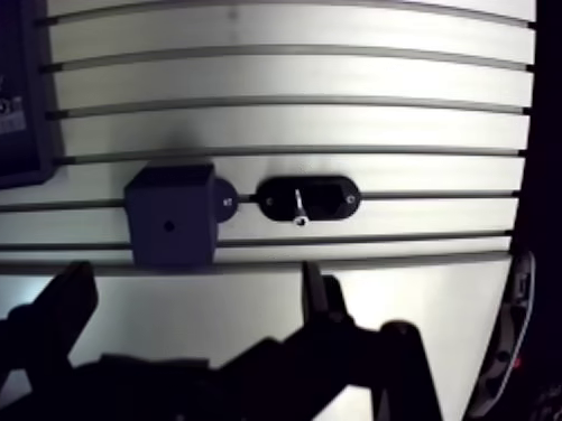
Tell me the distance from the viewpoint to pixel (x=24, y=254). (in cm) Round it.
~45 cm
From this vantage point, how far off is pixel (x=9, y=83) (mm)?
~369 mm
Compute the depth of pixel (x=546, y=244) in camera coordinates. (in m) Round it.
~1.56 m
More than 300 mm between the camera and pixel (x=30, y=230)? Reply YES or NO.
YES
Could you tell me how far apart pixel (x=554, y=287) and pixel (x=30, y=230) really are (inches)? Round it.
~78 in
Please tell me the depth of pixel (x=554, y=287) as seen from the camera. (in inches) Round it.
~65 in
